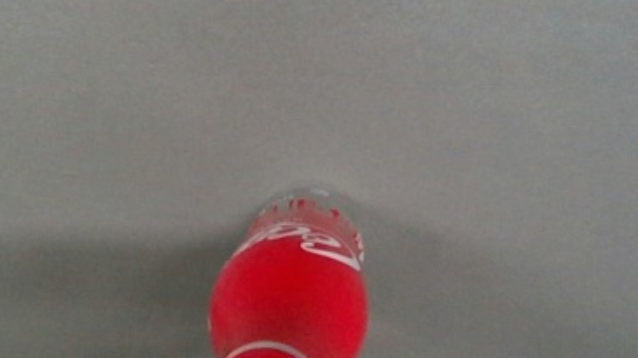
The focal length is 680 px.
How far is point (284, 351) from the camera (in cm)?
15.2
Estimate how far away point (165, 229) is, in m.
0.328
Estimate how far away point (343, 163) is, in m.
0.317
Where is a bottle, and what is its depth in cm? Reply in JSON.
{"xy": [289, 304], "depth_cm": 18.5}
